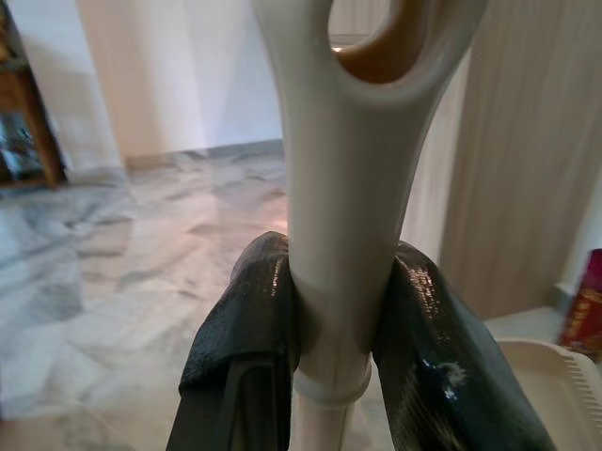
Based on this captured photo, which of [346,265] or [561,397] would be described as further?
[561,397]

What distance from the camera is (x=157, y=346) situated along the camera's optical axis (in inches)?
42.64

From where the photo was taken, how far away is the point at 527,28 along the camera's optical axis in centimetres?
77.2

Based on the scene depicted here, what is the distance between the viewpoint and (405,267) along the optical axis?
76mm

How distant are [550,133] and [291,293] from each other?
1008 millimetres

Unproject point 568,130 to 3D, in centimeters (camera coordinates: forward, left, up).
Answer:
(88.0, -61.8, 22.2)

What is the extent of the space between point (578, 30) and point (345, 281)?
1.02 m

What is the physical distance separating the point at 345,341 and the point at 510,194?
98.0cm

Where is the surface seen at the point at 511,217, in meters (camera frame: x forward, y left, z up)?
(0.954, -0.525, 0.021)

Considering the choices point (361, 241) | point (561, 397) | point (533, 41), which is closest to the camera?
point (361, 241)

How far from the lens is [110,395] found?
94.3 cm

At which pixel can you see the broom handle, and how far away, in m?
(339, 188), 0.059 m

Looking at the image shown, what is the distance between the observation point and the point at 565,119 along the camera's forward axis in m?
0.87

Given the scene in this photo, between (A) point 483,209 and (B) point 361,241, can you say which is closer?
(B) point 361,241

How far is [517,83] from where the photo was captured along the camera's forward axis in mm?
805

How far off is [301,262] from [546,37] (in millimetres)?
964

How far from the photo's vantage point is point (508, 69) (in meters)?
0.79

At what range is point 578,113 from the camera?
0.87m
